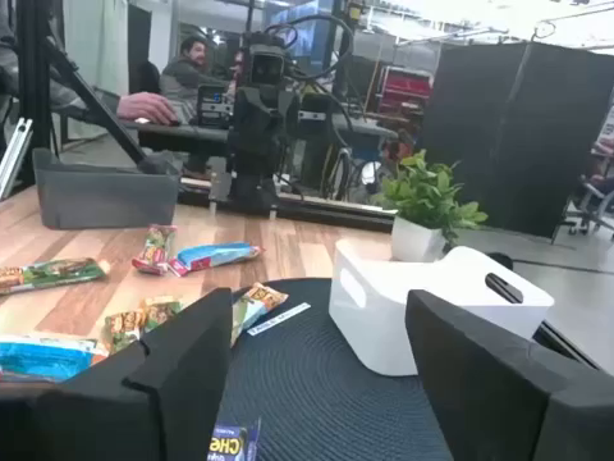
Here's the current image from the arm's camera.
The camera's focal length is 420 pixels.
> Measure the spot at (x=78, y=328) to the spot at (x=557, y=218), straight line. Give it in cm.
I'd say 418.4 centimeters.
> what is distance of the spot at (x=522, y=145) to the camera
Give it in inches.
About 145.2 inches.
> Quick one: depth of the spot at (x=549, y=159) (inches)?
I'd estimate 144.3 inches.
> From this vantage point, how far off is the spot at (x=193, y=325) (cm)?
8.1 centimeters, roughly.
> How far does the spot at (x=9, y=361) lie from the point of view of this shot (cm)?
It's 28.4 centimeters away.
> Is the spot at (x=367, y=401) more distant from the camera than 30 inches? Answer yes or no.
no
